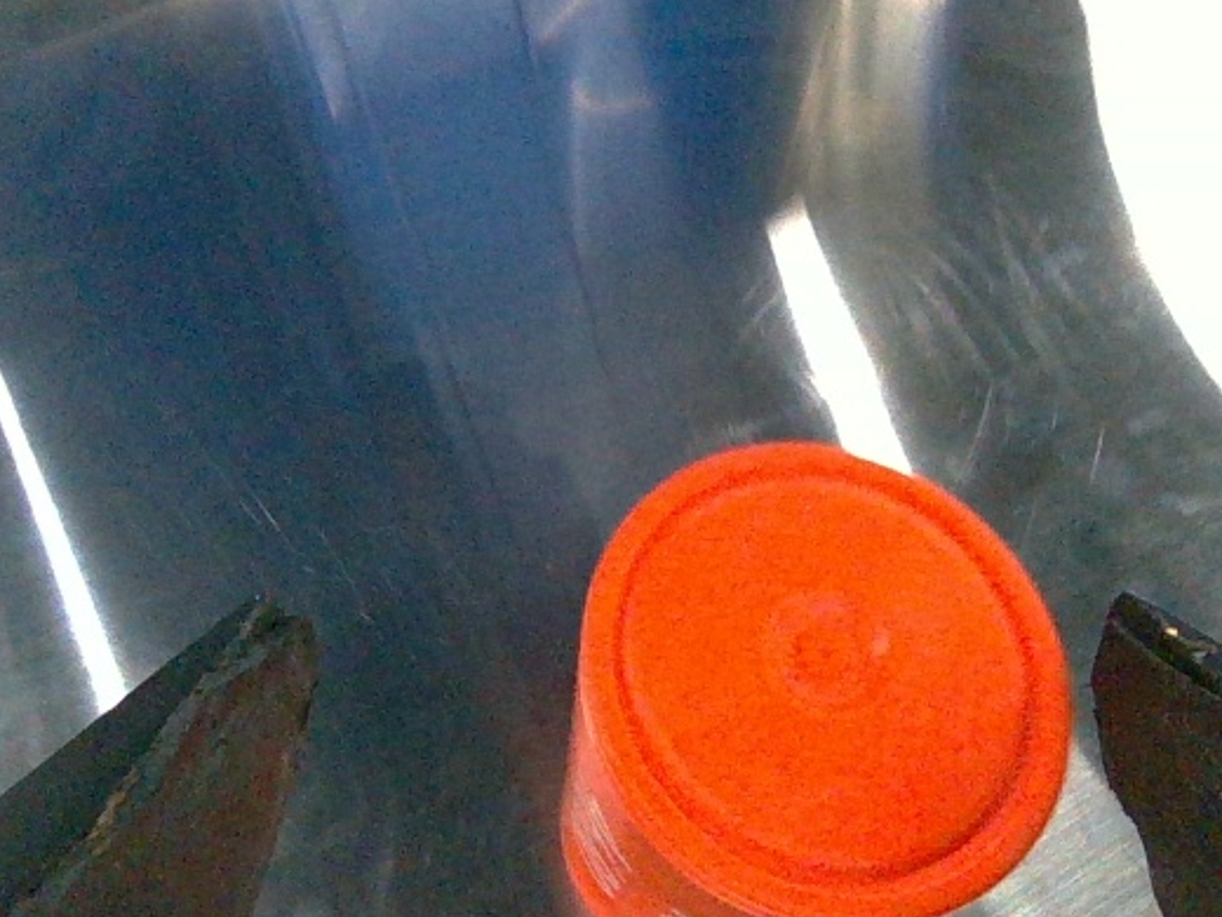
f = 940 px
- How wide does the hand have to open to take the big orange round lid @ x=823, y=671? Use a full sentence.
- The big orange round lid @ x=823, y=671 has a width of 4.8 cm.
